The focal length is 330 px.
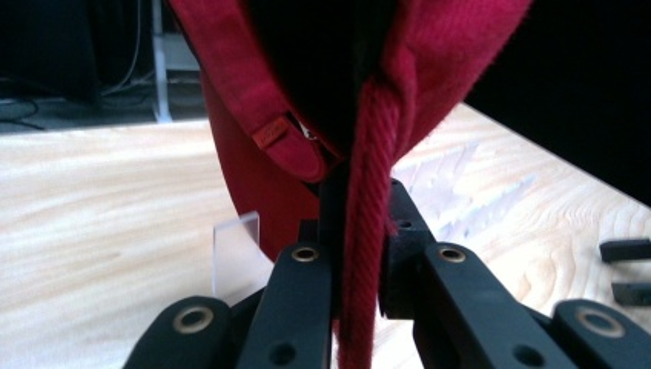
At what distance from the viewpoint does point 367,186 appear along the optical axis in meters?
0.065

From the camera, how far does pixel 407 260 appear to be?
75 mm

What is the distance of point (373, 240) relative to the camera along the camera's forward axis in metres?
0.067

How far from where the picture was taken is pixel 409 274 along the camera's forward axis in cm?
7.6

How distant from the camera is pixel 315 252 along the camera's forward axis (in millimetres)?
72

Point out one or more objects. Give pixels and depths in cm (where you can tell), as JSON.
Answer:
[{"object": "ribbed red hem", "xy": [361, 231], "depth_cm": 6.6}, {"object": "cap", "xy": [254, 93]}]

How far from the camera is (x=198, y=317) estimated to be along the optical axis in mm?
58

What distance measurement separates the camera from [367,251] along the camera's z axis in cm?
6.7
